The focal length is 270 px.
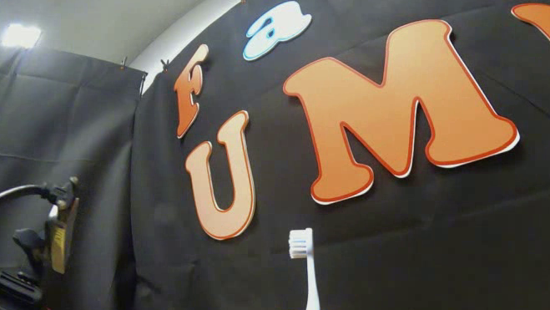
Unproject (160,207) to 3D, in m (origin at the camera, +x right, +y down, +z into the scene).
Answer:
(-0.385, 0.182, 0.819)

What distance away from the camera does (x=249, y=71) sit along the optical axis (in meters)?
0.66

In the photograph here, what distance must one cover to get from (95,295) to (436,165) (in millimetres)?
1008

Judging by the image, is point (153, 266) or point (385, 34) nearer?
point (385, 34)

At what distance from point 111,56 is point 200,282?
1.98 meters

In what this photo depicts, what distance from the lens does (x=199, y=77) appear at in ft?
2.76

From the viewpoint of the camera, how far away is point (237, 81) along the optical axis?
2.242 feet

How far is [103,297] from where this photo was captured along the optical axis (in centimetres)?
61.8

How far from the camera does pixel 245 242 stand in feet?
1.82

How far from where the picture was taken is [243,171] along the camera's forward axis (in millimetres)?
594

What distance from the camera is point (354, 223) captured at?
1.312 ft

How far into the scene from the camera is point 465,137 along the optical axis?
30.6 cm

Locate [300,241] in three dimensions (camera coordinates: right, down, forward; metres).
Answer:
(0.016, 0.063, 0.165)

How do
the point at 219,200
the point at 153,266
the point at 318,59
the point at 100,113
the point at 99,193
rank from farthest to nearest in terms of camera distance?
the point at 100,113 → the point at 99,193 → the point at 153,266 → the point at 219,200 → the point at 318,59

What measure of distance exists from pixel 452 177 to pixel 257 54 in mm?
558

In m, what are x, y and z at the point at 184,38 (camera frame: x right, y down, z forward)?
(-0.519, -0.767, 1.329)

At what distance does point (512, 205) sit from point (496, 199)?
2.7 centimetres

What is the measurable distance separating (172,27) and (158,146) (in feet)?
3.91

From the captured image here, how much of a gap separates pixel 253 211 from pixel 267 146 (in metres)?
0.16

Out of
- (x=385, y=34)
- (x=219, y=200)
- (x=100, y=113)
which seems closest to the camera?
(x=385, y=34)

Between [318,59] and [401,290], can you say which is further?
[318,59]

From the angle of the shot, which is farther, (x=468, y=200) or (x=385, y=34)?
(x=385, y=34)

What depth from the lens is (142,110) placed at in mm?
1053
